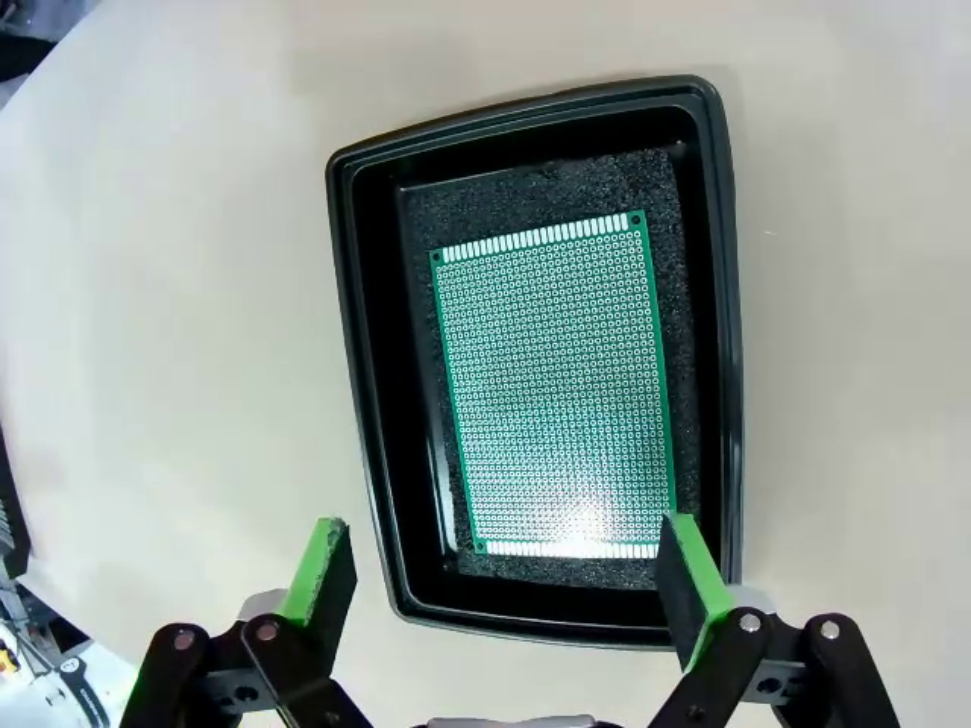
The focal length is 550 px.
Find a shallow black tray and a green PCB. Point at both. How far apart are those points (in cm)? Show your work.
Shallow black tray: at (675, 114), depth: about 14.6 cm
Green PCB: at (548, 310), depth: about 18.5 cm
Difference across the image: about 6.8 cm
Depth difference = 18.5 - 14.6 = 3.9 cm
Straight-line distance = sqrt(difference across the image^2 + depth difference^2) = sqrt(6.8^2 + 3.9^2) = 7.8 cm
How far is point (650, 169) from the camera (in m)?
0.165
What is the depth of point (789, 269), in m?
0.164
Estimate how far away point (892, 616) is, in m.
0.162
